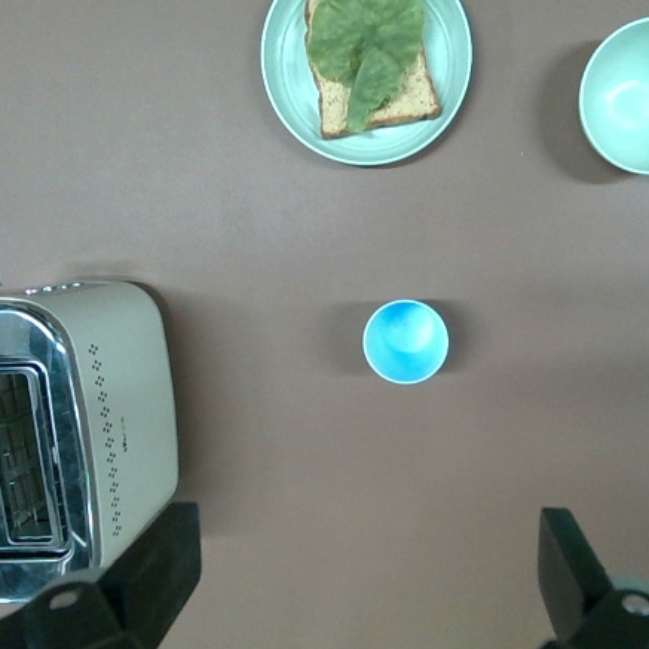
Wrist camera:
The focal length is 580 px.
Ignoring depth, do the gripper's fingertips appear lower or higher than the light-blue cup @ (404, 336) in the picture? lower
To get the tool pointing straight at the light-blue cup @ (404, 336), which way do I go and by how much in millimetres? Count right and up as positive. 7, 9
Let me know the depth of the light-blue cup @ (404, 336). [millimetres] 595
